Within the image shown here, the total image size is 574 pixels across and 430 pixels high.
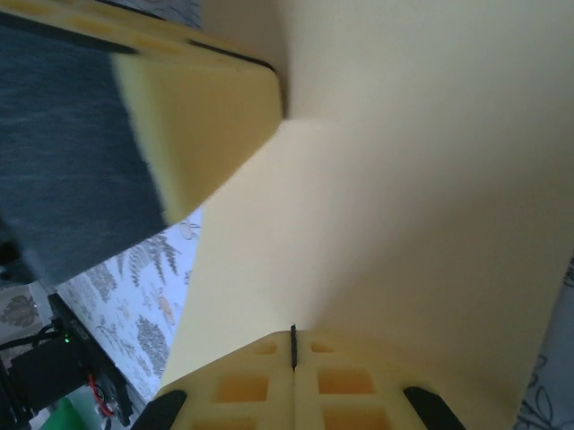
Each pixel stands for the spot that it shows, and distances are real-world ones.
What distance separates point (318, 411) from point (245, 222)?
2.84 inches

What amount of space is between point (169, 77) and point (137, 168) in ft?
0.060

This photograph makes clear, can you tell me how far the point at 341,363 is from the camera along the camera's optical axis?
0.236ft

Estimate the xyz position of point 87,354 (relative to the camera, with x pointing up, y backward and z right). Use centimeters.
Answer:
(-14.9, -36.8, -21.5)

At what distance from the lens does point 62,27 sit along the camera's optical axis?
0.187ft

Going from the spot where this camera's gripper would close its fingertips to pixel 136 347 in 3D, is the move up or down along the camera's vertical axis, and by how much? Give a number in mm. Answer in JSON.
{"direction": "down", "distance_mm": 65}

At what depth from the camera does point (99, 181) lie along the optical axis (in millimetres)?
66

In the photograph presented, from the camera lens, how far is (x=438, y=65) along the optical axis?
0.208 feet

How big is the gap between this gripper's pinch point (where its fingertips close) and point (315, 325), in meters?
0.022

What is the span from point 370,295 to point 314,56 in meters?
0.061

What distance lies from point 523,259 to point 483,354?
0.025m

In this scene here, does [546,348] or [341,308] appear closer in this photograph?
[546,348]

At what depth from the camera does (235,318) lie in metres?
0.147

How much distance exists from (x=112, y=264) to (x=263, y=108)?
0.664ft

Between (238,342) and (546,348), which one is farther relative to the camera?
(238,342)

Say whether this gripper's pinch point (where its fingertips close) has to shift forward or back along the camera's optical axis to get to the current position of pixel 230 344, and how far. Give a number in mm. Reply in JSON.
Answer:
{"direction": "forward", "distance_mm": 63}

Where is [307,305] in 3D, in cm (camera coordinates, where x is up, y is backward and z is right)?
(-3.0, -11.4, 0.6)

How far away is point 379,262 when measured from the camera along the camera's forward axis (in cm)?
8.7

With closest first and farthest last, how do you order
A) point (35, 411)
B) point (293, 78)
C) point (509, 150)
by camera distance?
point (509, 150)
point (293, 78)
point (35, 411)

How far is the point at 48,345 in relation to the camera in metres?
0.370

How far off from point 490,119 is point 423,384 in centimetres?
4.9

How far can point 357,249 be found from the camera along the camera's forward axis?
9.1 centimetres

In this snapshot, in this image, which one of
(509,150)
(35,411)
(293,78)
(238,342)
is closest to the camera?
(509,150)

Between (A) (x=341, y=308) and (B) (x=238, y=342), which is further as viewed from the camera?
(B) (x=238, y=342)

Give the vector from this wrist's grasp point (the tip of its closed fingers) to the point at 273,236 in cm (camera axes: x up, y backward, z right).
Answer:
(2.8, -1.9, -0.6)

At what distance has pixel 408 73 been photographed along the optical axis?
0.221 ft

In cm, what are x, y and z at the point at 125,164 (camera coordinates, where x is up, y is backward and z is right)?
(0.9, -6.6, -3.1)
